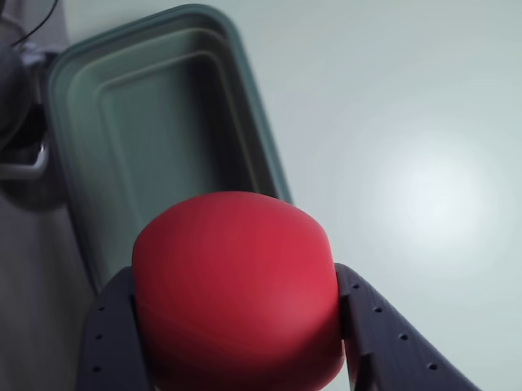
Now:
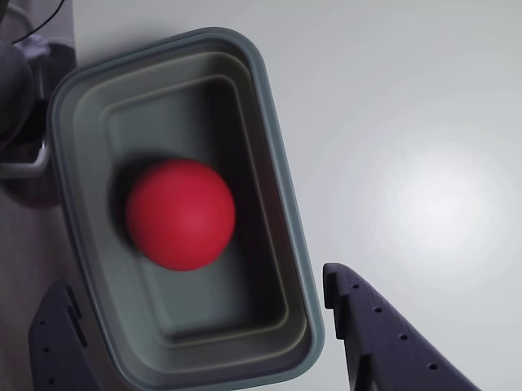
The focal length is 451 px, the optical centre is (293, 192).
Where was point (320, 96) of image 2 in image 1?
[299, 72]
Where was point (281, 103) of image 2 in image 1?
[263, 80]
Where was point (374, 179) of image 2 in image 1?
[354, 148]
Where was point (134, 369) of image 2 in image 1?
hidden
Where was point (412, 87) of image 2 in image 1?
[388, 61]
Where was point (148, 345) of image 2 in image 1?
hidden
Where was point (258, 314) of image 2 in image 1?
hidden
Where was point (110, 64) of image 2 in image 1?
[102, 41]
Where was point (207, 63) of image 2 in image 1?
[191, 40]
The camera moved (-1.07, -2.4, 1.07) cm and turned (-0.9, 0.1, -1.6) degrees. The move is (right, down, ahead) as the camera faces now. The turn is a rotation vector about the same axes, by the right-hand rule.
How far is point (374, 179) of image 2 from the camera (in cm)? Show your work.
Same point in image 1: (354, 148)
Lens distortion: small
Without the rotation = (354, 148) rotated by (0.9, -0.1, 1.6) degrees = (355, 143)
Parallax in y = 143 - 179 = -36 px
Pixels from centre = 143 - 192 = -49 px
Depth = (focal length * move down - pixels from centre * move ahead) / parallax = (451 * (-2.4) - (-49) * 1.07) / (-36) = (-1082.4 - (-52.43)) / (-36) = -1029.97 / (-36) = 28.6 cm
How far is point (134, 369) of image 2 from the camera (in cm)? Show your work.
Same point in image 1: hidden, so can't triangulate
Estimated depth: about 21.5 cm
